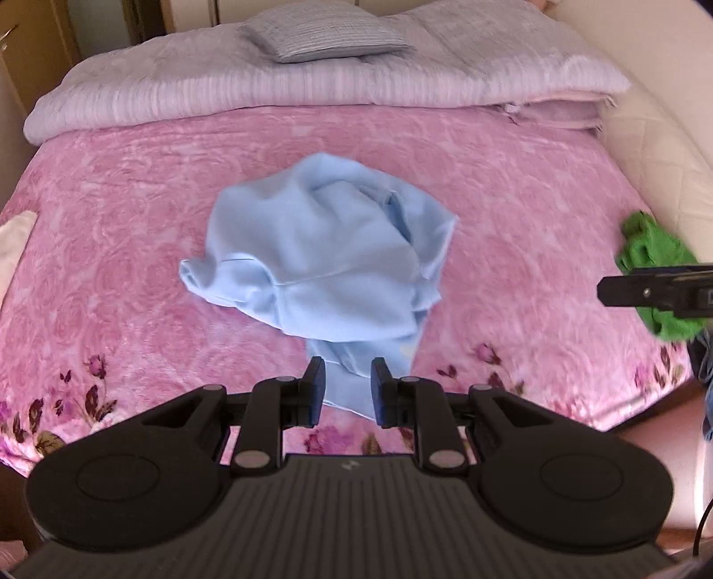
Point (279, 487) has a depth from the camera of 5.3 centimetres.
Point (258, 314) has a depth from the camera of 42.8 centimetres.
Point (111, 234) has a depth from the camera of 55.9 centimetres.
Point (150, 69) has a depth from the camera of 74.3 centimetres.
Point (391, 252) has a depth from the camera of 47.3 centimetres.
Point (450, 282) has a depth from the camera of 55.9 centimetres.
